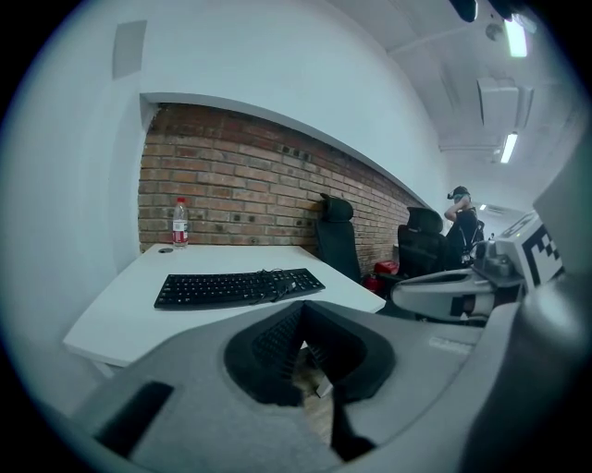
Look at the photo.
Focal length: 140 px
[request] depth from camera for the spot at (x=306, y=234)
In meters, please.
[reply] 0.901
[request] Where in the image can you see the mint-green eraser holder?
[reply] Not found.
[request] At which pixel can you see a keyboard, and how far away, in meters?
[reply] (x=238, y=286), 0.332 m
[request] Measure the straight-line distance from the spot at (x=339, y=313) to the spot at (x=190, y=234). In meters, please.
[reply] 0.746
